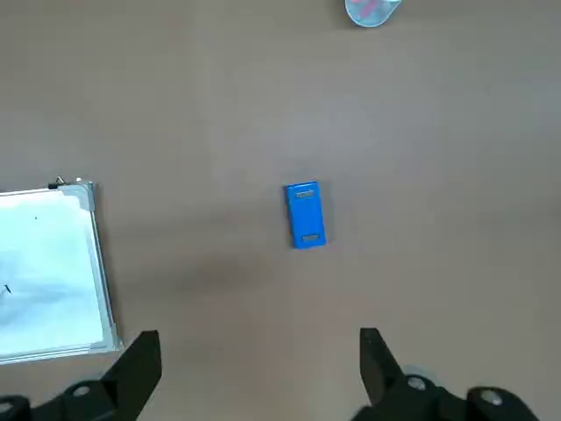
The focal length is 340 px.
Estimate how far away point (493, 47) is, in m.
0.574
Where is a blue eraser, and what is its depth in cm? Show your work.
Pixel: (302, 195)
Edges: (301, 183), (309, 246)
Size in the image = sqrt((309 - 301)**2 + (246 - 183)**2) = 64 px
Actual size ~ 10.6 cm
Distance from the camera = focal length * actual size / size in the image = 340 * 10.6 / 64 = 56.3 cm
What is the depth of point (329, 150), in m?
0.581
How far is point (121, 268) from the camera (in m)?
0.587
